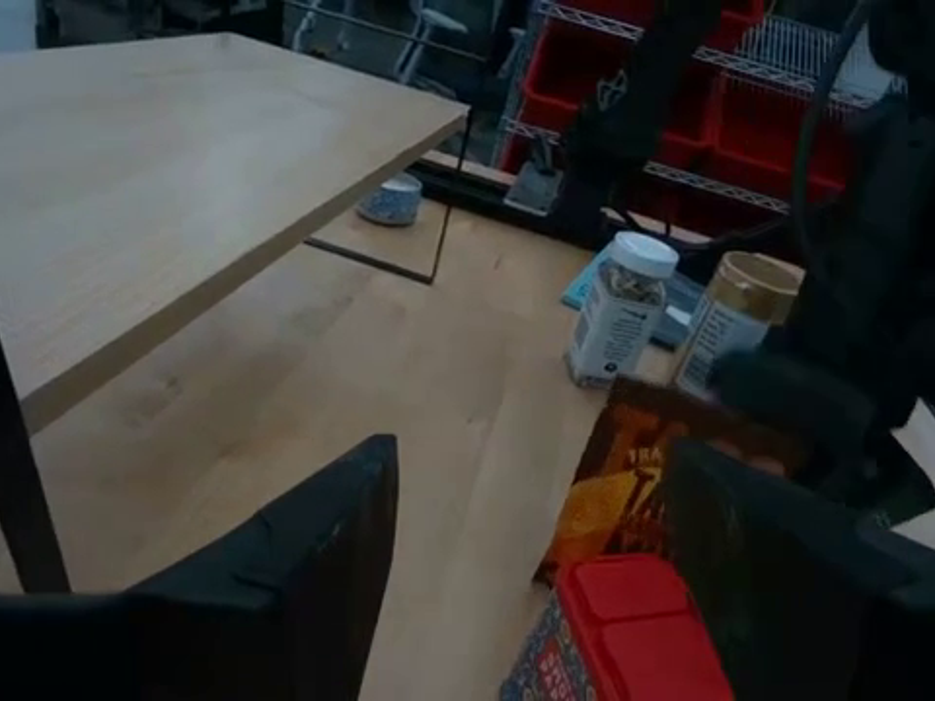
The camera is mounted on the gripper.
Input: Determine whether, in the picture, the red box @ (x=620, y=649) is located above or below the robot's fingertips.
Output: Below.
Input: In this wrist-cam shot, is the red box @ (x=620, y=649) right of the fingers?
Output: Yes.
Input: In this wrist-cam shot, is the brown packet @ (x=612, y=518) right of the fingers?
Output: Yes.
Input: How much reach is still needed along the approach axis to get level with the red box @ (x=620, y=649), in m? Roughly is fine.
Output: Around 0.05 meters.
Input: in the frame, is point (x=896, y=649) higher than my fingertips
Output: No.
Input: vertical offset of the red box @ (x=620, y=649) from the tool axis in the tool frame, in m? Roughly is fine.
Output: 0.09 meters down.
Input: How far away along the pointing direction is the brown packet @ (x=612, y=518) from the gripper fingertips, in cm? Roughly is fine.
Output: Around 13 centimeters.
